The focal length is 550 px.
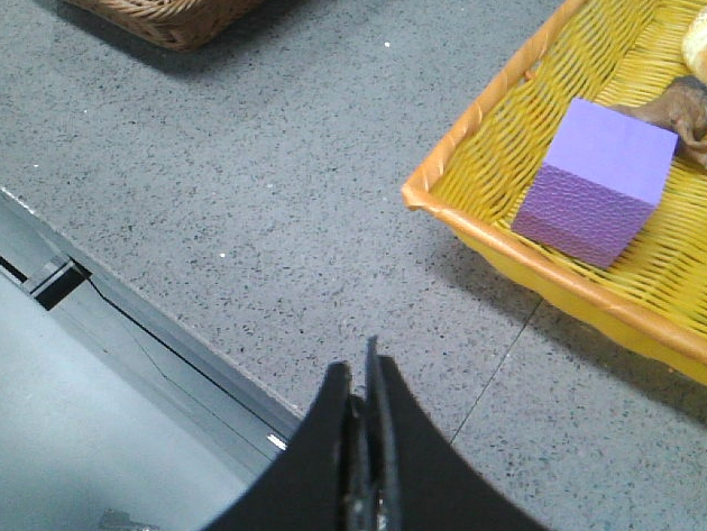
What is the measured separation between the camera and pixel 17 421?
1143 millimetres

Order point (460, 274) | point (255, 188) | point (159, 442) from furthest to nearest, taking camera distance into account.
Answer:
point (159, 442)
point (255, 188)
point (460, 274)

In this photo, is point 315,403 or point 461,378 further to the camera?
point 461,378

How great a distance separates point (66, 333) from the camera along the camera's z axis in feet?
4.101

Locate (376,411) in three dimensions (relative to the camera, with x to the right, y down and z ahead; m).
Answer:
(0.004, 0.024, 0.093)

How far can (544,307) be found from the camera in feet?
1.075

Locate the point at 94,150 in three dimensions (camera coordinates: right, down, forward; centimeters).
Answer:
(-18.8, -8.3, 40.3)

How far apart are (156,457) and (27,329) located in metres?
0.448

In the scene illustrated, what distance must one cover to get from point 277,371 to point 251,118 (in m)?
0.207

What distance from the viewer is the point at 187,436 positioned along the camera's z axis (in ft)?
3.667

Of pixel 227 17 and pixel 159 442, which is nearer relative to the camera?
pixel 227 17

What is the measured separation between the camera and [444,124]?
414mm

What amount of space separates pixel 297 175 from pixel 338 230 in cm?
5.7

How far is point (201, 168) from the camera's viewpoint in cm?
39.2

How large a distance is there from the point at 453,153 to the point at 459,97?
0.147 m

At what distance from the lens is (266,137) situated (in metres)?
0.409

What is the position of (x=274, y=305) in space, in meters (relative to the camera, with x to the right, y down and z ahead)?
(-0.047, 0.024, 0.331)

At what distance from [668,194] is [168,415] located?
3.388 ft

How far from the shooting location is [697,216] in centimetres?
35.1

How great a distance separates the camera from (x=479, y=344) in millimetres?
316

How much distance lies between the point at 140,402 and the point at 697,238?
3.570 ft

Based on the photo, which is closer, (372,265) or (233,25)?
(372,265)

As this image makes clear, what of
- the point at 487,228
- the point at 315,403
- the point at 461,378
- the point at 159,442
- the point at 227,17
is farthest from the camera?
the point at 159,442
